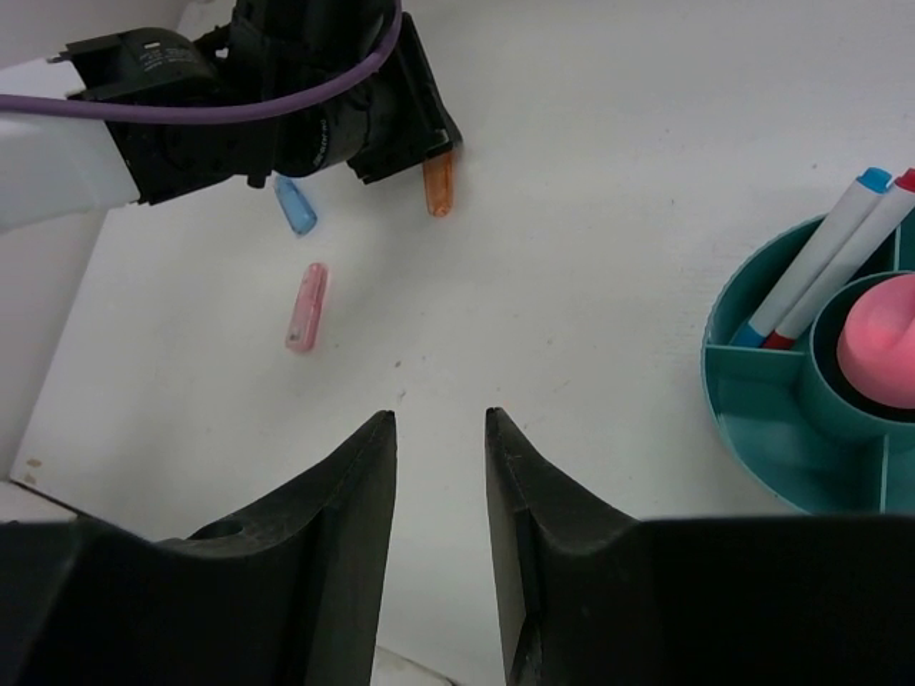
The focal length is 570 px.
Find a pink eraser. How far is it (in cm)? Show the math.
Location: (878, 335)
Edge pixels: (876, 286), (876, 400)
Apparent size = 400 - 286 = 114 px
Real size: about 4.1 cm
Distance = focal length * real size / apparent size = 570 * 4.1 / 114 = 20.5 cm
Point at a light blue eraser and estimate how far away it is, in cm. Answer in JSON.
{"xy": [296, 207], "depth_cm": 55.4}
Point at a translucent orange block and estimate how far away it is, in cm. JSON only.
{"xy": [436, 185], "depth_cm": 48.5}
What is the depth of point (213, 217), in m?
0.63
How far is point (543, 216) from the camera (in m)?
0.44
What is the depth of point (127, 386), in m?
0.62
